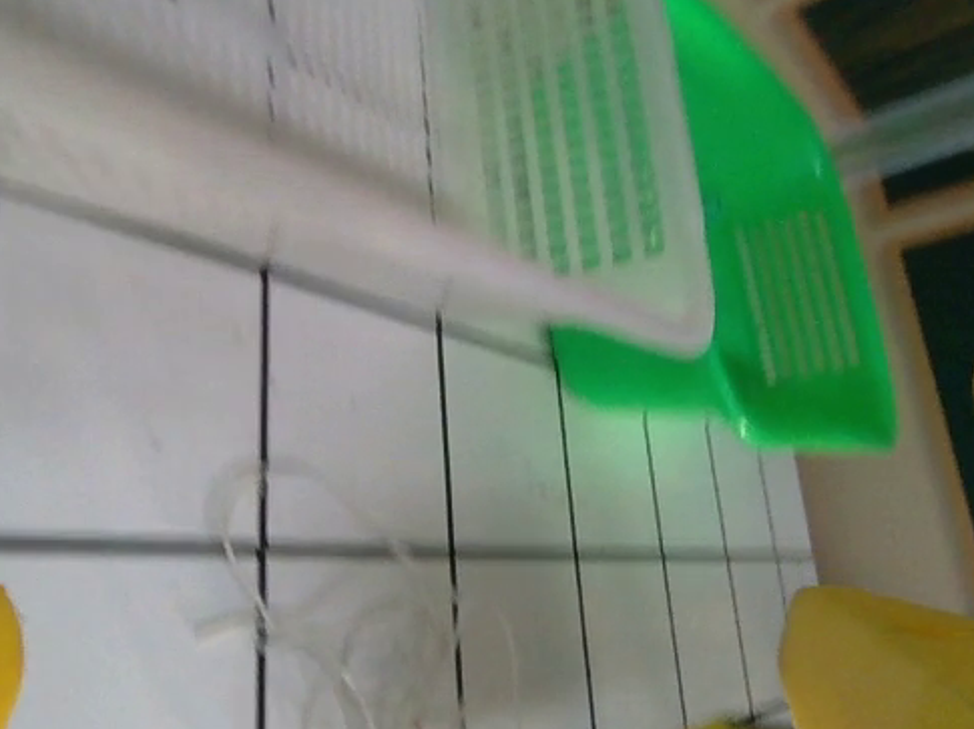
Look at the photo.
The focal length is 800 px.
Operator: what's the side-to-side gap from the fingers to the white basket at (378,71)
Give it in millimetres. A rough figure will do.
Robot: left: 7 mm
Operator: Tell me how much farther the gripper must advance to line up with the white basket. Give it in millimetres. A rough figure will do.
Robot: 317 mm
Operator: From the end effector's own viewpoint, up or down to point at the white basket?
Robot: up
